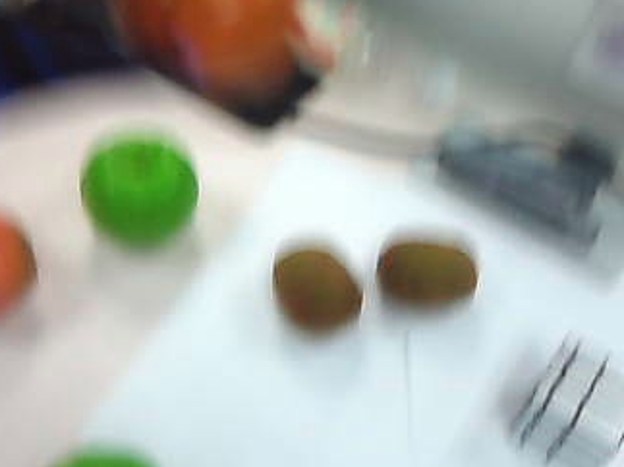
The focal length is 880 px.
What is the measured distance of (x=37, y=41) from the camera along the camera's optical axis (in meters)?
0.305

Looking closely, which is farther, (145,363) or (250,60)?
(145,363)

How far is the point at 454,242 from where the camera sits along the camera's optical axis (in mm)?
607

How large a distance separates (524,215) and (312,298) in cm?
20.6

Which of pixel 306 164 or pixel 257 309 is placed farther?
pixel 306 164

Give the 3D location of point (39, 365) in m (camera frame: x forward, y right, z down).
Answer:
(0.574, -0.174, 0.085)

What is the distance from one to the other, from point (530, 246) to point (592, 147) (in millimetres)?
107

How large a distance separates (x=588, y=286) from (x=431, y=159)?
163 mm

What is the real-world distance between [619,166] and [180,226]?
36.0cm

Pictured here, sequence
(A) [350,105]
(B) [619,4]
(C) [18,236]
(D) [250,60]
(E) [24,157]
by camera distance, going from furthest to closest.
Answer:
(A) [350,105] → (E) [24,157] → (B) [619,4] → (C) [18,236] → (D) [250,60]

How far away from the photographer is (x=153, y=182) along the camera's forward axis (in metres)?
0.587

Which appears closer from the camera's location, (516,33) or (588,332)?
(588,332)

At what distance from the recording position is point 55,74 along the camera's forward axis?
327 mm

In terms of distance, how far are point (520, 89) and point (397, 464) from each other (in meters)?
0.334

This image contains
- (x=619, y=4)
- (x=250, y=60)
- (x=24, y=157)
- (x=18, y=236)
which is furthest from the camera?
(x=24, y=157)

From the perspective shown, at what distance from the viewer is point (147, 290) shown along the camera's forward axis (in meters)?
0.616

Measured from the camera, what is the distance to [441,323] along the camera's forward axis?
0.620 metres

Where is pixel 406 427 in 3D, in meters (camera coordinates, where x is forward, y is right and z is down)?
(0.568, 0.062, 0.127)

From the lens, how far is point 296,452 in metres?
0.551

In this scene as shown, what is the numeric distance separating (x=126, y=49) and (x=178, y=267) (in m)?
0.304

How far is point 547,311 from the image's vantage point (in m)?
0.635

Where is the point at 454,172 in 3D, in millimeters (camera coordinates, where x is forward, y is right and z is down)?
(697, 114, -49)

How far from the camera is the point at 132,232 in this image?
59.9cm
